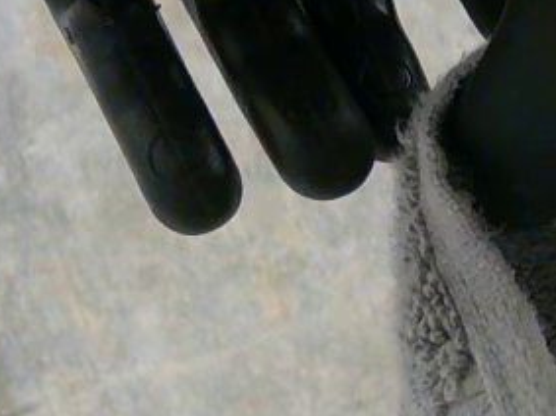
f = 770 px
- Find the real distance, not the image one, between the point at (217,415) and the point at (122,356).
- 9.6 cm
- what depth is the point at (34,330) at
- 69.6 cm
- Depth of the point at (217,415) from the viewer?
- 70.1 cm
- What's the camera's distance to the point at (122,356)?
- 69.7 cm
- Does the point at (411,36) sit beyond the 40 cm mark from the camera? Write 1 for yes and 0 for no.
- 1
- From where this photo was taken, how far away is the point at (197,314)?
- 69.0 cm
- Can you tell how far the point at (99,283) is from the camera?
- 68.9 cm
